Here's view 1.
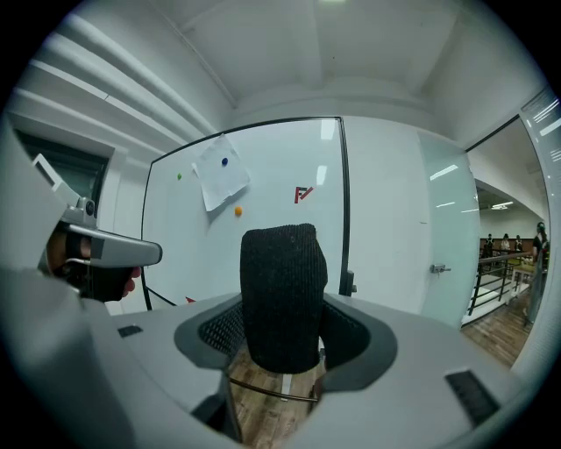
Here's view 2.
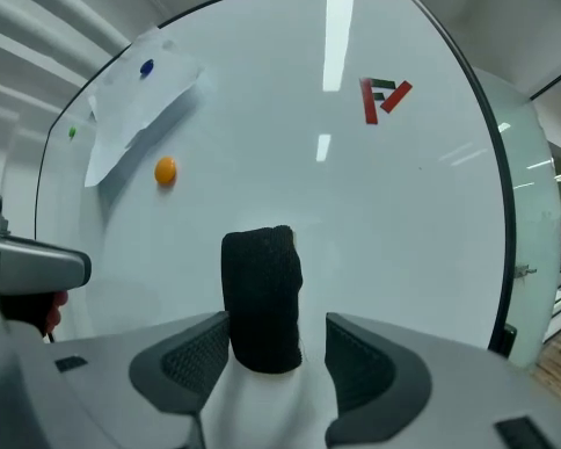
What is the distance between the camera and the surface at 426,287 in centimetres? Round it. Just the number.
12

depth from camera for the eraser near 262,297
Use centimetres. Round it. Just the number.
11

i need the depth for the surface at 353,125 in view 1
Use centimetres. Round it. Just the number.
109

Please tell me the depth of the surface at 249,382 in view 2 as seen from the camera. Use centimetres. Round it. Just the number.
14

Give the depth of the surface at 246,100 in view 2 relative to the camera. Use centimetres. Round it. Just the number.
16

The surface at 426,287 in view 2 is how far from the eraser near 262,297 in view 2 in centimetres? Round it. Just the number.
14

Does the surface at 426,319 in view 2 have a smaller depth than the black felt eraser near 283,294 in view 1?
No

